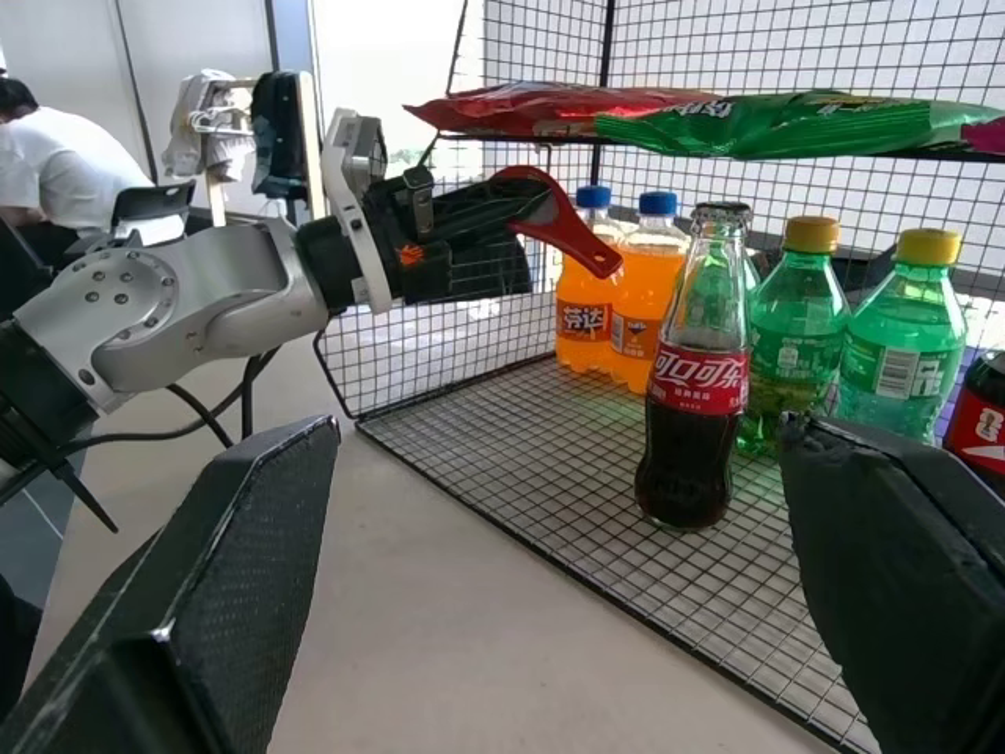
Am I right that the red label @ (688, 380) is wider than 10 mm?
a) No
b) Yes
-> b) Yes
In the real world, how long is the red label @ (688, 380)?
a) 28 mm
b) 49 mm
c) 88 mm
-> b) 49 mm
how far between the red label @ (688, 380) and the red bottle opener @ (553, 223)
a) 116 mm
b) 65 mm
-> a) 116 mm
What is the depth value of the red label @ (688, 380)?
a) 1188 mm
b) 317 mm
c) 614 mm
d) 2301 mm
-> b) 317 mm
